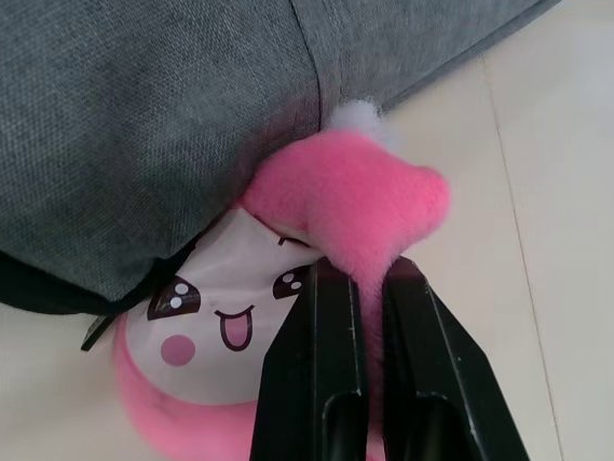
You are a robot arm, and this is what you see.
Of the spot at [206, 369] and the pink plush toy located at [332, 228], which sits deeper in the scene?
The spot at [206, 369], by depth.
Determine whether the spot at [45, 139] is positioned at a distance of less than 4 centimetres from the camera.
no
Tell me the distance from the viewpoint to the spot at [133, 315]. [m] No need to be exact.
Maybe 0.11 metres.
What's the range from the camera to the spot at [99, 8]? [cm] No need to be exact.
About 7 centimetres.
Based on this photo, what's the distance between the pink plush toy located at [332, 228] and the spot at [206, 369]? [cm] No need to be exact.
Straight line: 5 centimetres.
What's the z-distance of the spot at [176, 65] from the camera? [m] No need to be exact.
0.08 metres, roughly.
